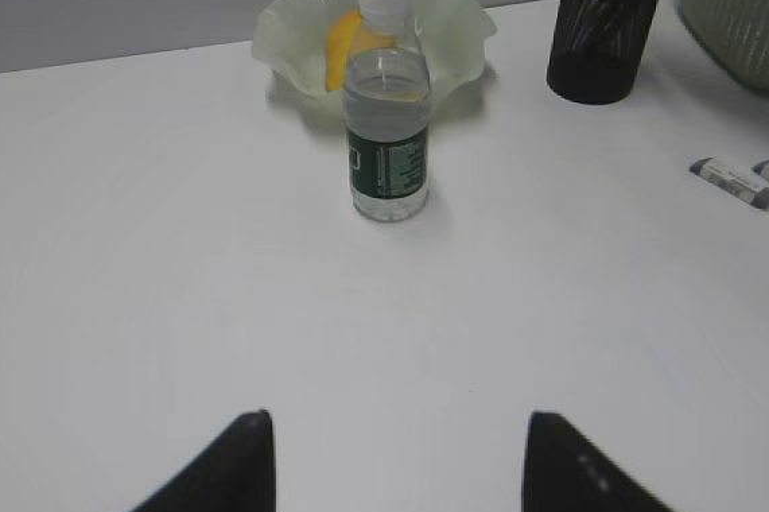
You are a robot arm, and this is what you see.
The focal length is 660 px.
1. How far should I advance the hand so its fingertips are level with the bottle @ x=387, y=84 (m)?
0.337 m
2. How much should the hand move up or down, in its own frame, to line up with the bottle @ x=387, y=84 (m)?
up: 0.039 m
